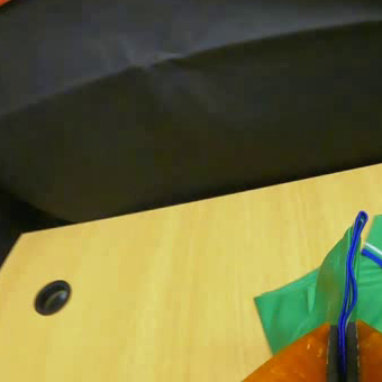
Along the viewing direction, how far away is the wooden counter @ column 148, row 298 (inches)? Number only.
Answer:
12.1
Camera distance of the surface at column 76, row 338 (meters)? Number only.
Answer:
0.292
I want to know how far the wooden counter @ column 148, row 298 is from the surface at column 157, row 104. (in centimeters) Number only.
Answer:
21.2
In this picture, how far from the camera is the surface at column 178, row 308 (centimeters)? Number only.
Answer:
28.5
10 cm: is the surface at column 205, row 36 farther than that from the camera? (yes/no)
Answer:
yes
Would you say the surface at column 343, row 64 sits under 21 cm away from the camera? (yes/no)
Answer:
no
